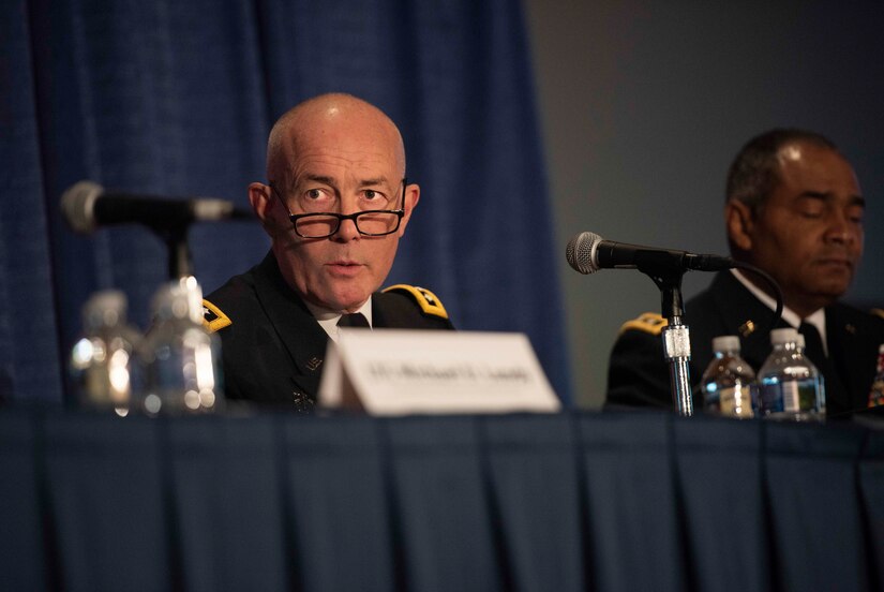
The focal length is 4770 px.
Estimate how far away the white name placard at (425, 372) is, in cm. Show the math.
Edges: (318, 393), (557, 394)
Physical size across the line of sight ~ 23.1 cm
Size in pixels = sqrt((557 - 318)**2 + (394 - 393)**2) = 239 px
Depth = focal length * physical size / size in pixels = 4770 * 23.1 / 239 = 461.0 cm
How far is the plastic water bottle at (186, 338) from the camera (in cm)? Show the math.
Edges: (182, 278), (186, 413)
Physical size across the line of sight ~ 13.1 cm
Size in pixels = sqrt((186 - 182)**2 + (413 - 278)**2) = 135 px
Depth = focal length * physical size / size in pixels = 4770 * 13.1 / 135 = 462.9 cm
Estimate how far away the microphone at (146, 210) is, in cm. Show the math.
Edges: (60, 209), (250, 210)
Physical size across the line of sight ~ 18.6 cm
Size in pixels = sqrt((250 - 60)**2 + (210 - 209)**2) = 190 px
Depth = focal length * physical size / size in pixels = 4770 * 18.6 / 190 = 467.0 cm
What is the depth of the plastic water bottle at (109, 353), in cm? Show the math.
Edges: (113, 290), (96, 408)
Physical size across the line of sight ~ 11.6 cm
Size in pixels = sqrt((113 - 96)**2 + (408 - 290)**2) = 119 px
Depth = focal length * physical size / size in pixels = 4770 * 11.6 / 119 = 465.0 cm
